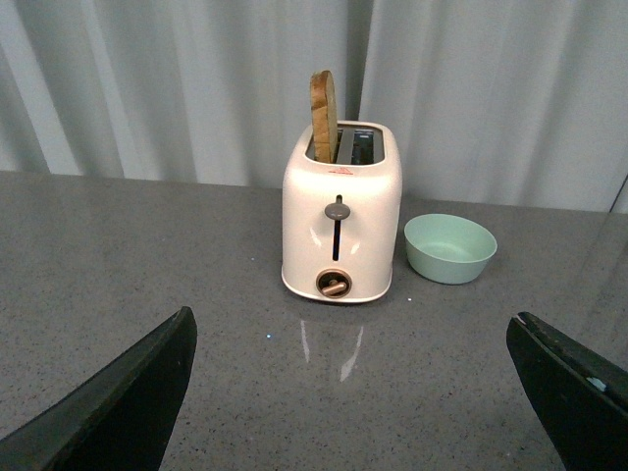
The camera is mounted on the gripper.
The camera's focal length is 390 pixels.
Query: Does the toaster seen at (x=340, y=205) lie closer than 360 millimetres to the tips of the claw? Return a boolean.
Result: true
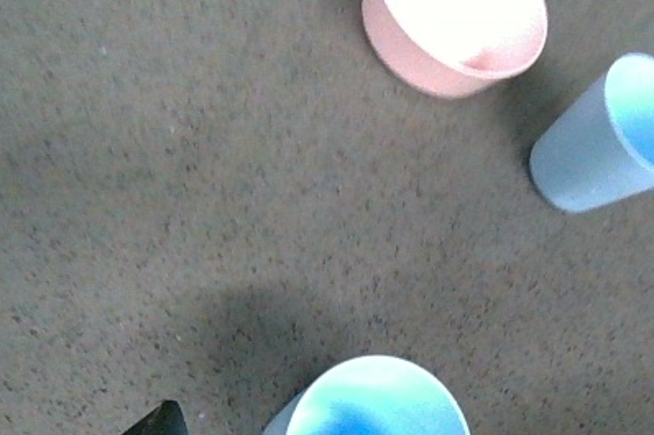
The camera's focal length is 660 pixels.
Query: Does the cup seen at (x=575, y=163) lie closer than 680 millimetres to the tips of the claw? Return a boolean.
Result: true
